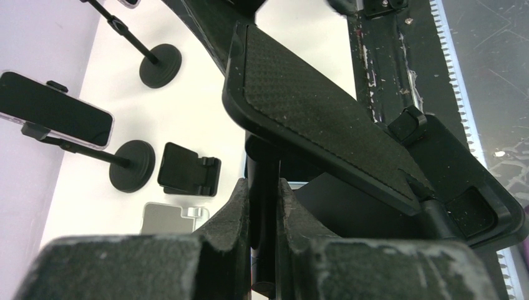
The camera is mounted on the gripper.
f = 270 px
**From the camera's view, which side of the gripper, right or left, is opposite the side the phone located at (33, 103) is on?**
right

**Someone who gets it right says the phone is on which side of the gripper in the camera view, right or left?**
left

